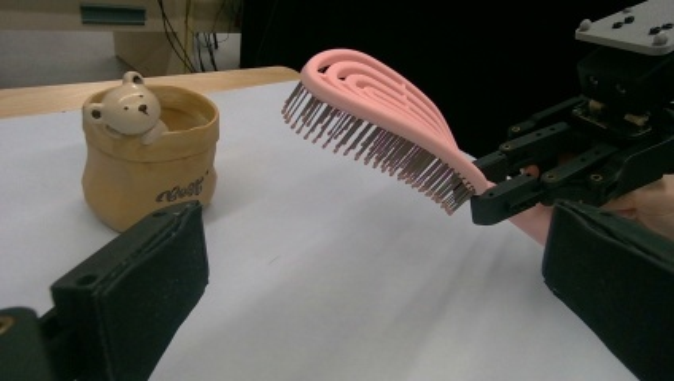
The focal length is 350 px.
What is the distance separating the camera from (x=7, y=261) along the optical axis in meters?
0.19

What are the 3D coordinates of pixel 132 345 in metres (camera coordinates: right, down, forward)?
(-0.037, 0.028, 0.062)

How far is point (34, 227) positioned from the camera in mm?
213

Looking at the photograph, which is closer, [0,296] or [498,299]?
[0,296]

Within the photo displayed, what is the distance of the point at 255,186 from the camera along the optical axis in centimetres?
31.0

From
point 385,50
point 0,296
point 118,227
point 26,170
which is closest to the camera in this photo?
point 0,296

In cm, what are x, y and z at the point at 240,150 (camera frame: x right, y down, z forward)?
(-9.8, -4.1, 35.0)

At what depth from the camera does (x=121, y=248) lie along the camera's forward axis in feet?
0.21

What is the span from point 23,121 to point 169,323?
0.33 metres

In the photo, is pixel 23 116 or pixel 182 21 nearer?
pixel 23 116

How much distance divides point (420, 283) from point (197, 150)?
0.625 ft

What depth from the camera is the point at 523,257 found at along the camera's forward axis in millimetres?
334

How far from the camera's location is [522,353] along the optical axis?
0.24 meters

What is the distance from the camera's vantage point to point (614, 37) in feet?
0.62

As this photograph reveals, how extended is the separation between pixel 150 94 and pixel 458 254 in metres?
0.27

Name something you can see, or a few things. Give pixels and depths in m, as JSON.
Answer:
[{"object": "pink vented hairbrush", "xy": [382, 119], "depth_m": 0.166}]

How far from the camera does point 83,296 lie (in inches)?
2.11

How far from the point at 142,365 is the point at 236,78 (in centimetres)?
52.5
